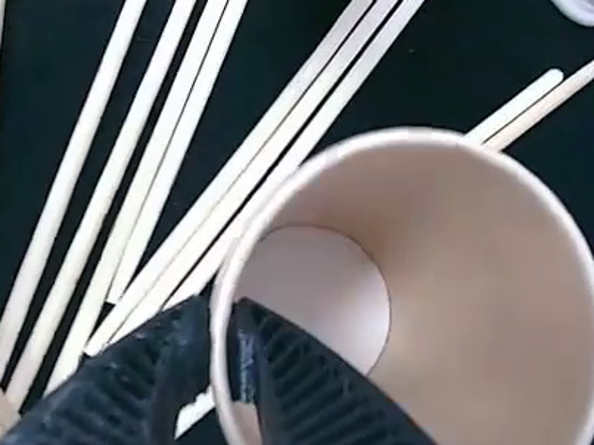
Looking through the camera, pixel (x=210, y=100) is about 21 cm away.
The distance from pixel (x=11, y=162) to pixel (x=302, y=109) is 9 cm.
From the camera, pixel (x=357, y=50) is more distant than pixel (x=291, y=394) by 11 cm.
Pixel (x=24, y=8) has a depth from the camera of 20 cm.
